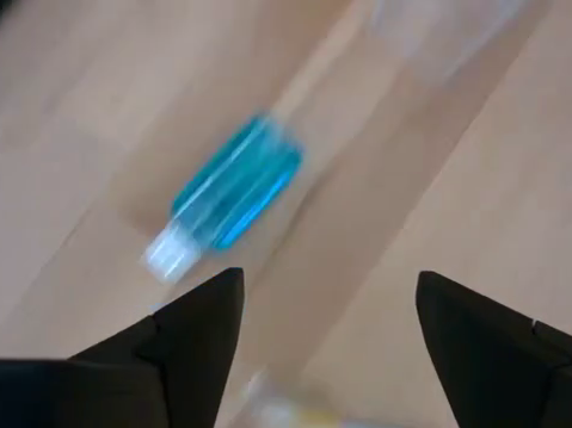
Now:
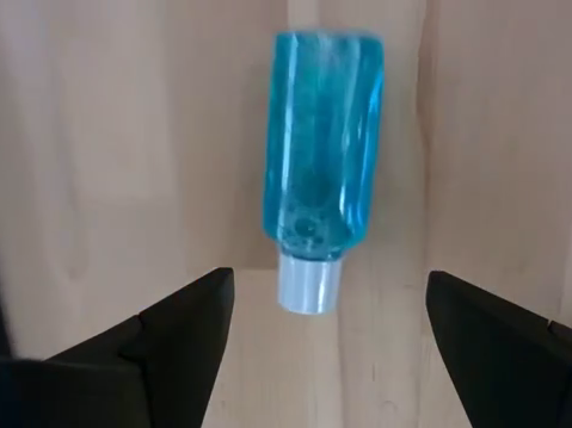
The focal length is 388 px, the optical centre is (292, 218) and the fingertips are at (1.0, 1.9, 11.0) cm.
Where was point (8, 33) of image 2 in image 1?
out of view
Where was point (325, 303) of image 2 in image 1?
[171, 274]
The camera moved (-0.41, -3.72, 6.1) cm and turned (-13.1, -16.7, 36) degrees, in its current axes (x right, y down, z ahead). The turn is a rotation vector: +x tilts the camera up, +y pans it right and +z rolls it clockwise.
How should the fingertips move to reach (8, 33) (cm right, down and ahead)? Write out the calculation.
Match in image 1: out of view, so can't triangulate
Depth ≈ 14.5 cm
Right of the camera ≈ -10.8 cm
Down from the camera ≈ -7.0 cm
Offset = (right, down, depth) - fingertips = (-10.8, -7.0, 14.5) - (1.0, 1.9, 11.0) = (-11.8, -8.9, 3.5) cm
If I closed now, would that point be between the fingertips? no
